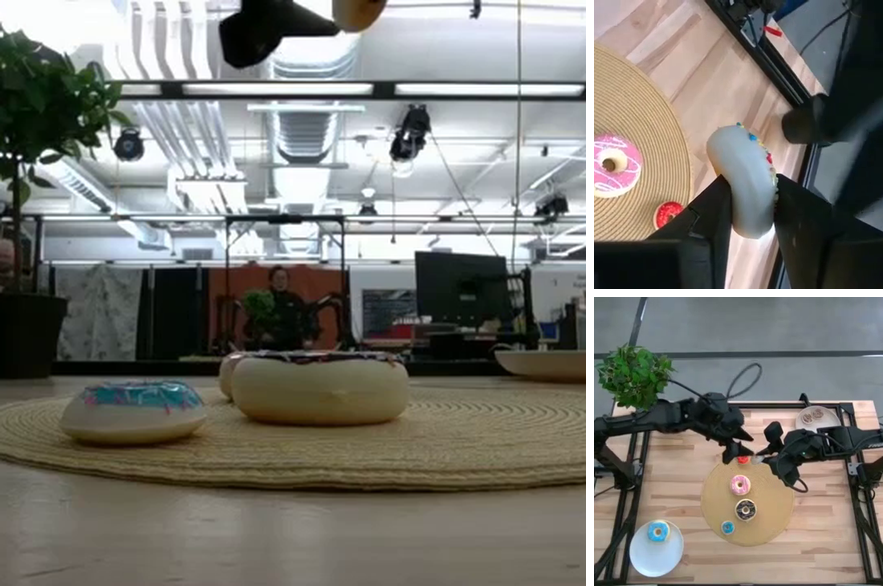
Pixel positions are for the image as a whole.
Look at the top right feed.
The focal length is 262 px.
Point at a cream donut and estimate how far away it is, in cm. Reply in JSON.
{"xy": [745, 186], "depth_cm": 9.1}
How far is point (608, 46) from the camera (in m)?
0.388
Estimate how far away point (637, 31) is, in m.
0.425
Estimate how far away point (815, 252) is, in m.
0.070
